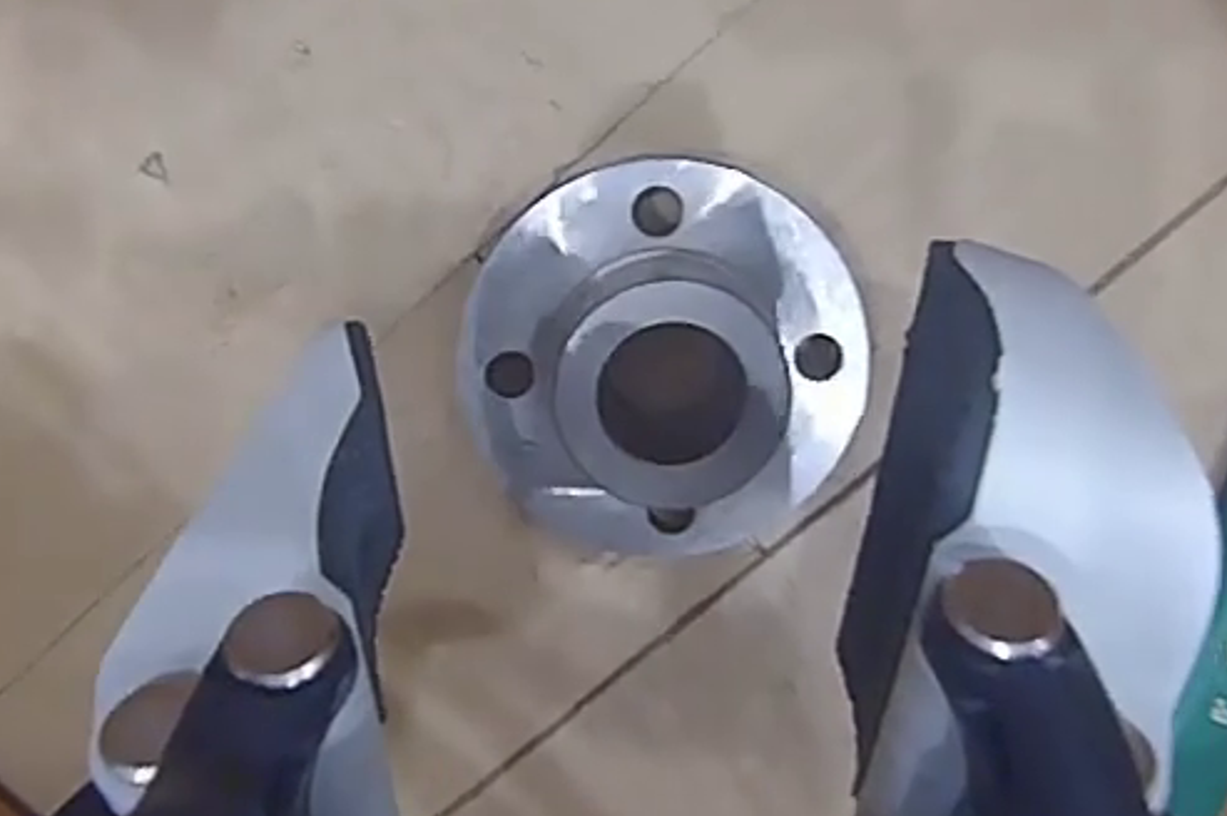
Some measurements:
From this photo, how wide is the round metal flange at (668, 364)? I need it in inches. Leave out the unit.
2.2
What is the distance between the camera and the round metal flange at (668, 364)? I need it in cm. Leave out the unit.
16.2
